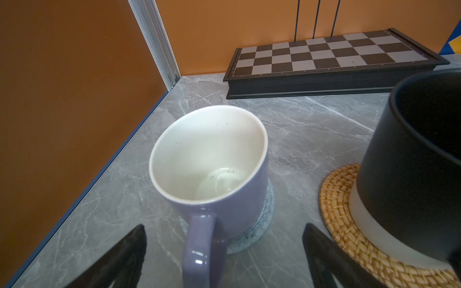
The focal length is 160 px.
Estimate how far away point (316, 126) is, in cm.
23.5
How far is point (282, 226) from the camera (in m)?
0.158
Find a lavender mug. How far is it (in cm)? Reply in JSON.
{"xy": [209, 160], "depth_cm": 18.4}
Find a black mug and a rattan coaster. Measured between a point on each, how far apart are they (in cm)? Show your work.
Black mug: at (409, 176), depth ≈ 8.2 cm
Rattan coaster: at (396, 274), depth ≈ 12.0 cm
Offset across the image ≈ 8.2 cm
Depth offset = 12.0 - 8.2 = 3.8 cm
Straight-line distance = √(offset across the image² + depth offset²) = √(8.2² + 3.8²) = 9.0 cm
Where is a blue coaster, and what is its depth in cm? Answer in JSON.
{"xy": [239, 243], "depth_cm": 15.0}
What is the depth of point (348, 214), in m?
0.150
